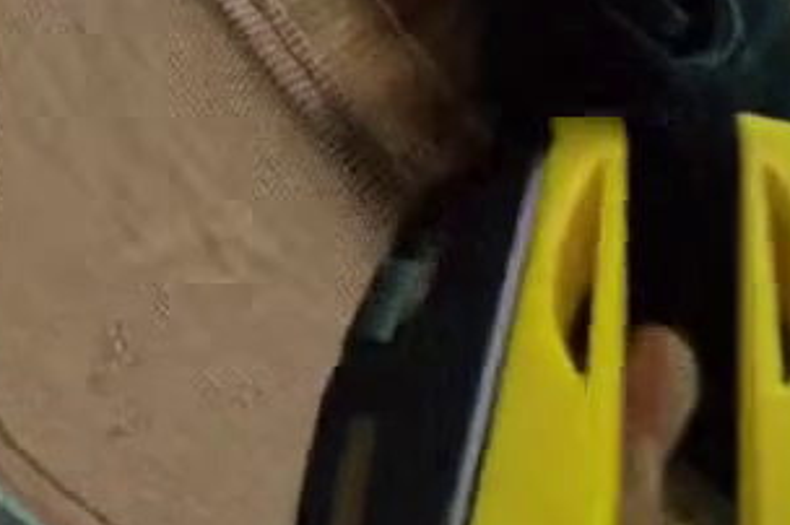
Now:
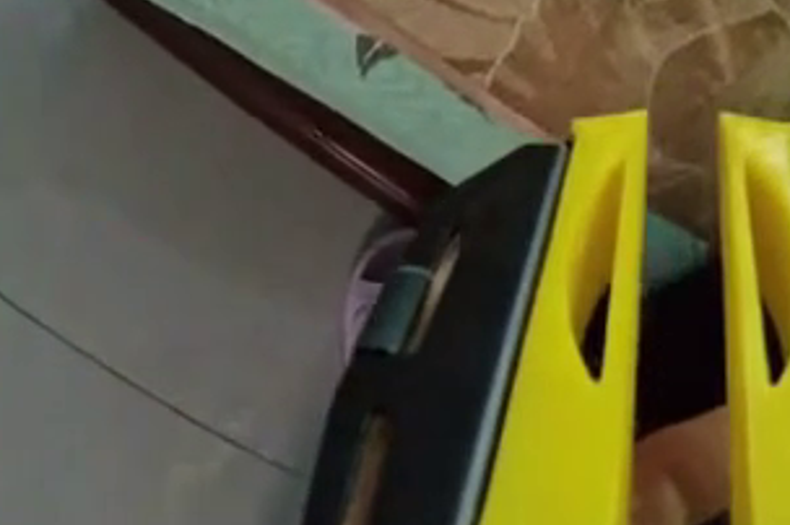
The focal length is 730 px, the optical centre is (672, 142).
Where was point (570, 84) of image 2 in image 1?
out of view
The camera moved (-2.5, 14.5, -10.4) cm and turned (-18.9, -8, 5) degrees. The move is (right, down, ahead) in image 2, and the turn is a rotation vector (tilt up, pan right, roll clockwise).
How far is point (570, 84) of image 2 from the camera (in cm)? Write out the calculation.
In image 1: out of view, so can't triangulate
Depth by eye ≈ 38.8 cm
